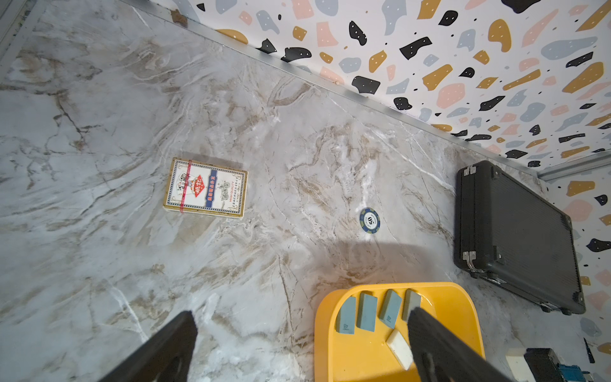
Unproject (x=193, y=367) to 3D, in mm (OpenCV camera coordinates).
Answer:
(-117, 169, 230)

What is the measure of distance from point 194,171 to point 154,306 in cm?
14.4

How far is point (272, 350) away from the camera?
26.2 cm

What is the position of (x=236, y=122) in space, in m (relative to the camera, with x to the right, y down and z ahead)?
(-0.095, -0.105, 0.313)

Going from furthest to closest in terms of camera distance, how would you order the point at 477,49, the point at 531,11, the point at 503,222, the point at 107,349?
the point at 503,222 → the point at 477,49 → the point at 531,11 → the point at 107,349

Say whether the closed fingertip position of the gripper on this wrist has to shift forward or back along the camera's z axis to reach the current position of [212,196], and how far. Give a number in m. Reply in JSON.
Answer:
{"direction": "forward", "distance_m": 0.165}

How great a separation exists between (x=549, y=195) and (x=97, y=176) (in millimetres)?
1049

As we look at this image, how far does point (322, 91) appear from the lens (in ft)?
1.276

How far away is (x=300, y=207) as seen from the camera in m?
0.319

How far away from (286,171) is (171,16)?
280 mm

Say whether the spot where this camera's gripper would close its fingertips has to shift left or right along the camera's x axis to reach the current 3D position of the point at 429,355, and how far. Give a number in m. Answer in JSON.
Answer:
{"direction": "right", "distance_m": 0.047}

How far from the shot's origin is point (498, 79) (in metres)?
0.394

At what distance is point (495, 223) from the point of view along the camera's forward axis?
0.381 m

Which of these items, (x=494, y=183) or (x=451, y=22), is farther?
(x=494, y=183)

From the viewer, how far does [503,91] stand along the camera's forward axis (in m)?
0.415

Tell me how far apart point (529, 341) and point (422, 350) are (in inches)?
23.27

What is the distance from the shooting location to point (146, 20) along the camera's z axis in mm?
300

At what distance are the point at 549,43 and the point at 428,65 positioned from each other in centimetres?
16.5

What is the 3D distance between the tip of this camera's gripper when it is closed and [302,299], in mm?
207

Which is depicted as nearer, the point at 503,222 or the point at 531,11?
the point at 531,11

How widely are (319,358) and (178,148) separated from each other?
29.7 centimetres

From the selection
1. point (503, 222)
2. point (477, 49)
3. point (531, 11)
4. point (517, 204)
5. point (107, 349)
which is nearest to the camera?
point (107, 349)

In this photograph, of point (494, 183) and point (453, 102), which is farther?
point (453, 102)

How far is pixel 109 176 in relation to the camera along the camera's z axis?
0.242 meters

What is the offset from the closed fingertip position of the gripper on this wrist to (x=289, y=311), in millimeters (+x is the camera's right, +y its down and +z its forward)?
(-17, 87, 183)

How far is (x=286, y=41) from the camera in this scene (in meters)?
0.365

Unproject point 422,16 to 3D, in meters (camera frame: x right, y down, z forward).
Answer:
(0.176, -0.251, 0.315)
